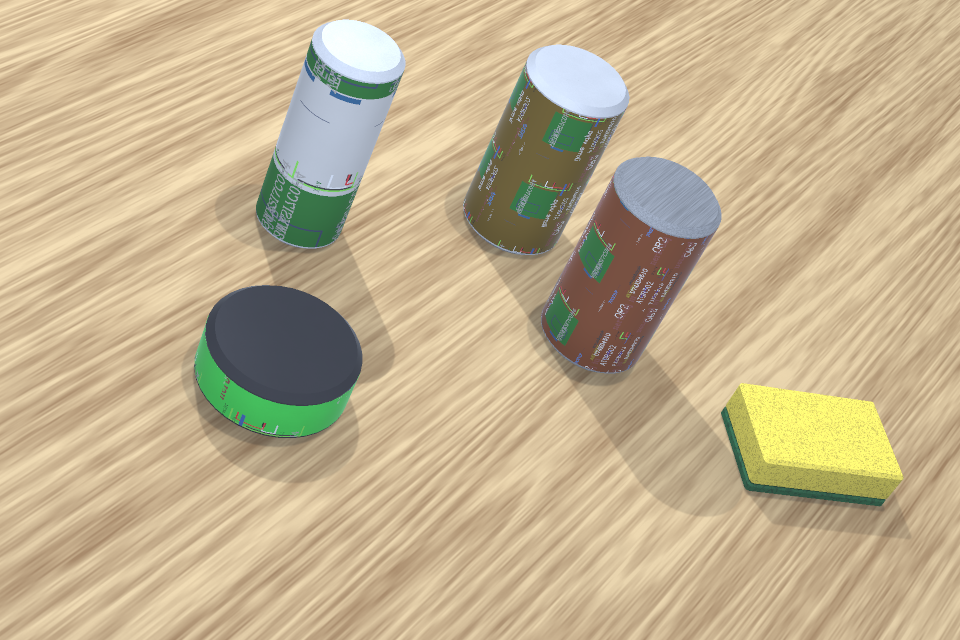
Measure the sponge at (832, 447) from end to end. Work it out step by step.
True size: about 9.9 cm
Edges: (728, 435), (893, 454)
Apparent size = sqrt((893 - 728)^2 + (454 - 435)^2) = 166 px
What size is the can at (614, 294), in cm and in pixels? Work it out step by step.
True size: about 13.3 cm
Edges: (576, 365), (684, 167)
Apparent size = sqrt((684 - 576)^2 + (365 - 167)^2) = 226 px
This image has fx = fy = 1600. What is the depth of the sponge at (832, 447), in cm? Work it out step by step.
Depth = focal length * true size / apparent size = 1600 * 9.9 / 166 = 95.4 cm
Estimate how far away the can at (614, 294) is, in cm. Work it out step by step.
Depth = focal length * true size / apparent size = 1600 * 13.3 / 226 = 94.2 cm
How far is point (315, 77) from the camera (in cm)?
86.9
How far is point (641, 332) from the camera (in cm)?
93.7
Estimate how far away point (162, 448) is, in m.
0.808
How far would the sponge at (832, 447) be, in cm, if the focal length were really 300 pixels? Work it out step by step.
Depth = focal length * true size / apparent size = 300 * 9.9 / 166 = 17.9 cm
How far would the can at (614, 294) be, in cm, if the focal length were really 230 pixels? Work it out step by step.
Depth = focal length * true size / apparent size = 230 * 13.3 / 226 = 13.5 cm
